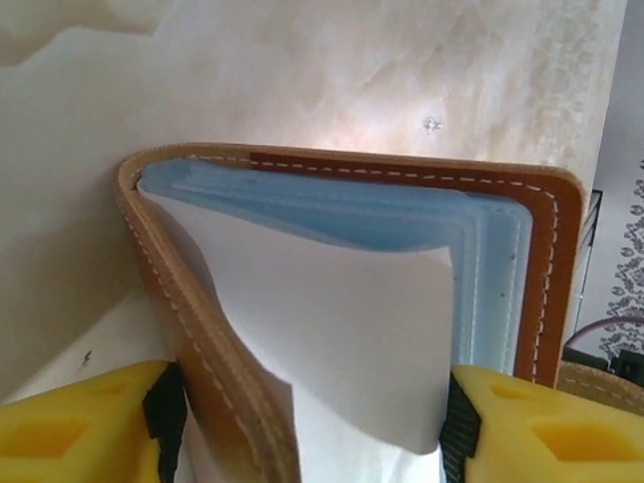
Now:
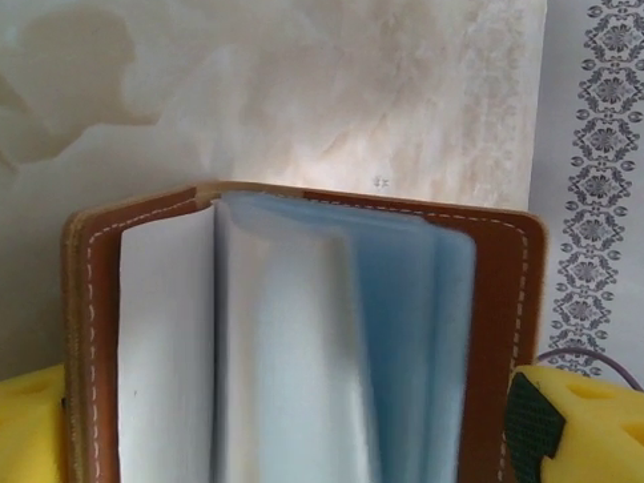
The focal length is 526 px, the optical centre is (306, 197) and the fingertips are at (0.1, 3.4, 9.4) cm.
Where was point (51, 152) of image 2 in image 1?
[12, 58]
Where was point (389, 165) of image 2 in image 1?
[442, 105]
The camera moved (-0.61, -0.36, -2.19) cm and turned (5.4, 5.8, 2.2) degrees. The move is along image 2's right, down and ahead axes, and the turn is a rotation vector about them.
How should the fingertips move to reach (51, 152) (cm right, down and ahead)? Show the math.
In image 1: (12, 58)
Lens distortion: small
Without the rotation = (12, 58) rotated by (-5.4, -5.8, -2.2) degrees = (-60, 116)
Parallax in x = -60 - 51 = -111 px
Pixels from centre = -60 - 306 = -366 px
Depth = (focal length * move right - pixels from centre * move ahead) / parallax = (526 * (-0.61) - (-366) * (-2.19)) / (-111) = (-320.86 - 801.54) / (-111) = -1122.4 / (-111) = 10.1 cm
Right of the camera = (x - centre x) * depth / focal length = (51 - 306) * 10.1 / 526 = -4.9 cm
Down from the camera = (y - centre y) * depth / focal length = (152 - 197) * 10.1 / 526 = -0.9 cm
Offset = (right, down, depth) - fingertips = (-4.9, -0.9, 10.1) - (0.1, 3.4, 9.4) = (-5.0, -4.3, 0.7) cm
Between the fingers? no
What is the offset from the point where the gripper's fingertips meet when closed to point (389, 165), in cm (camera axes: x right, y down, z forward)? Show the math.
In image 1: (442, 105)
Lens distortion: small
Without the rotation = (442, 105) rotated by (-5.4, -5.8, -2.2) degrees = (383, 153)
Parallax in y = 153 - 165 = -12 px
Pixels from centre = 153 - 197 = -44 px
Depth = (focal length * move down - pixels from centre * move ahead) / parallax = (526 * (-0.36) - (-44) * (-2.19)) / (-12) = (-189.36 - 96.36) / (-12) = -285.72 / (-12) = 23.8 cm
Right of the camera = (x - centre x) * depth / focal length = (389 - 306) * 23.8 / 526 = 3.8 cm
Down from the camera = (y - centre y) * depth / focal length = (165 - 197) * 23.8 / 526 = -1.4 cm
Offset = (right, down, depth) - fingertips = (3.8, -1.4, 23.8) - (0.1, 3.4, 9.4) = (3.7, -4.8, 14.4) cm
Between the fingers? no
